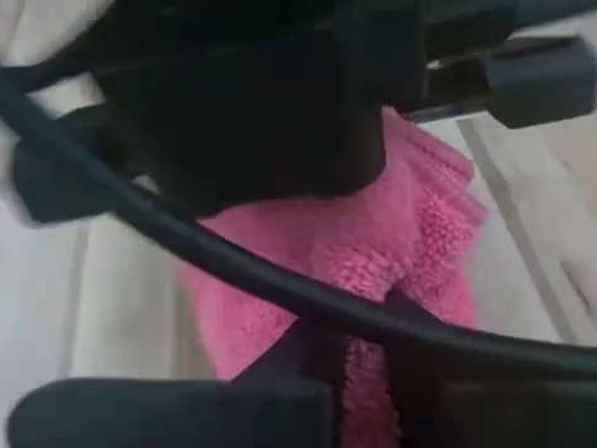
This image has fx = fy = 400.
the surface at (580, 311) vs the surface at (210, 152), which is further away
surface at (580, 311)

What is the distance between the camera and the pink cloth at (340, 269), in meters? Just the number.
0.087

distance camera the surface at (440, 243)
(Unit: meters) Just the number.
0.096

Compute the depth of the surface at (422, 332) in camera coordinates. (Unit: meters) Just the number.
0.071

Identify the one closer to the camera: the surface at (134, 325) or the surface at (115, 86).
surface at (115, 86)

Not the pixel distance, the real one: how far is the surface at (210, 152) from the pink cloth at (340, 269), in meters? Just the number.
0.036

